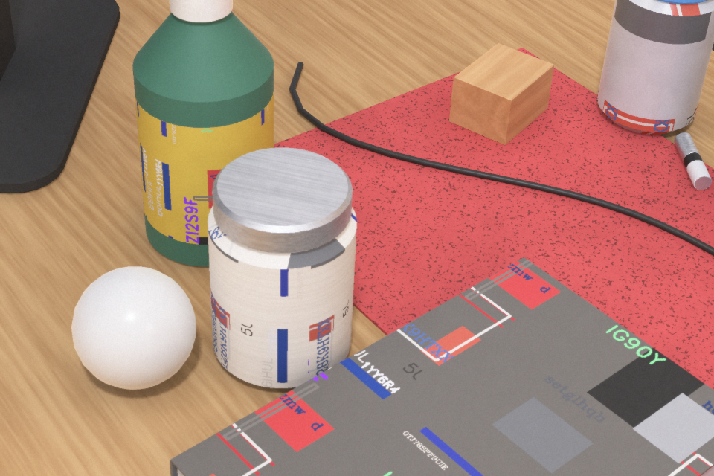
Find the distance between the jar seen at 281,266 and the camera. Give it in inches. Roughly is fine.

22 inches

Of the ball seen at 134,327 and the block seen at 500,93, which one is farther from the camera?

the block

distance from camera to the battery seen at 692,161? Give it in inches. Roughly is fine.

30 inches

